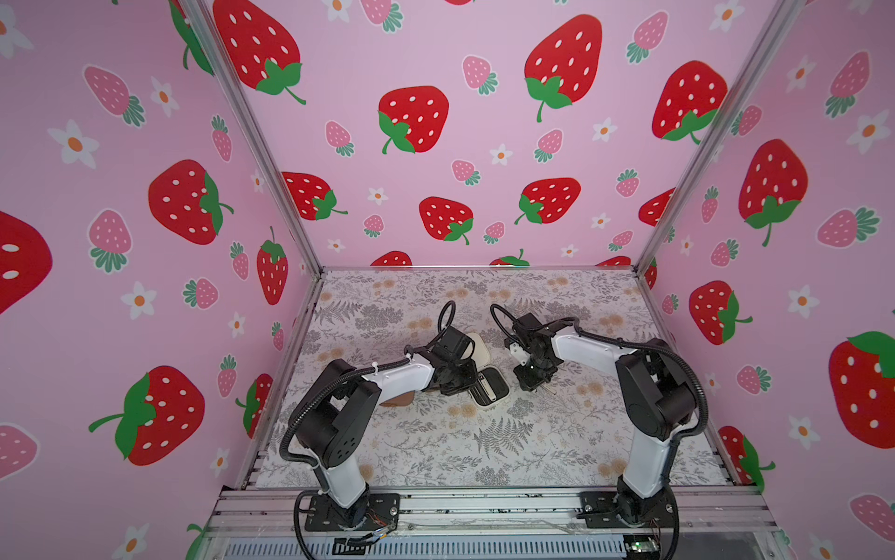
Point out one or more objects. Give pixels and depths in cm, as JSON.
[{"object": "aluminium base rail frame", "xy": [264, 523], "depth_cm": 73.7}]
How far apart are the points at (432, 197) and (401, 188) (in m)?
0.099
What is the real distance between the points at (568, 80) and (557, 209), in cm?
36.6
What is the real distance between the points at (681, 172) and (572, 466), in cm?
87.6
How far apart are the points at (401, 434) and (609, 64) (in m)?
1.017
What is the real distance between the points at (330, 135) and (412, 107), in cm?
23.6
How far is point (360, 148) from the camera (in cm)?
93.8
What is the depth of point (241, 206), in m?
0.799
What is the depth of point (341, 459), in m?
0.492
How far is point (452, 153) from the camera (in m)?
0.951
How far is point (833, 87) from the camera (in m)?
0.616
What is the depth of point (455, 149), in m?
0.942
